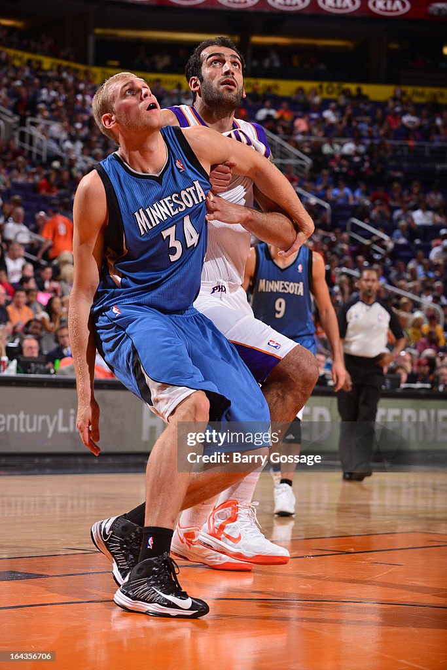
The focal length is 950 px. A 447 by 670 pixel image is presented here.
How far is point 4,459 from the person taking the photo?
10.3m

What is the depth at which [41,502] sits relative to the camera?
7.16 metres

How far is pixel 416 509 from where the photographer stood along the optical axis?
24.7 feet

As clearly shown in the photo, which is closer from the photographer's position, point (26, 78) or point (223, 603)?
point (223, 603)

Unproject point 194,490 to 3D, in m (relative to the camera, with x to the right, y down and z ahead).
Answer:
(-0.11, 0.60, 3.62)

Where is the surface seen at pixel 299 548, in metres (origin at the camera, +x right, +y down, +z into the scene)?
(0.41, 1.16, 5.11)

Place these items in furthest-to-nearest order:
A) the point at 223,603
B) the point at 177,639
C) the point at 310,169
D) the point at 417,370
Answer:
the point at 310,169, the point at 417,370, the point at 223,603, the point at 177,639

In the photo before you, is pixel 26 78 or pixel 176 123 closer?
pixel 176 123

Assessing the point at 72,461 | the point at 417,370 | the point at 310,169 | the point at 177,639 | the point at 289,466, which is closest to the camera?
the point at 177,639

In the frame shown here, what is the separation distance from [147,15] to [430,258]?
45.3 feet

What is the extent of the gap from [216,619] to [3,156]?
17.3m

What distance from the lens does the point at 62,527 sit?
19.1 ft

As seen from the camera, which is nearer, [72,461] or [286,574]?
[286,574]

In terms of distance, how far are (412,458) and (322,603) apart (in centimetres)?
752

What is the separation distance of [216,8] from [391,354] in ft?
66.0

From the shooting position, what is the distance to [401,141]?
90.2ft

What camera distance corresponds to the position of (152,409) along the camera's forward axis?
3580 mm

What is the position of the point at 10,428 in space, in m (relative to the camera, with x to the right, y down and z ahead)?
(-2.32, 1.02, 10.31)

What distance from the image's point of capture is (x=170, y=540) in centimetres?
333

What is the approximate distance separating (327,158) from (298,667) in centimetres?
2428

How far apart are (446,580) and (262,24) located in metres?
29.5

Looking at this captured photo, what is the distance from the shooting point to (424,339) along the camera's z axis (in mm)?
16094

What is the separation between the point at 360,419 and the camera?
10.4 meters
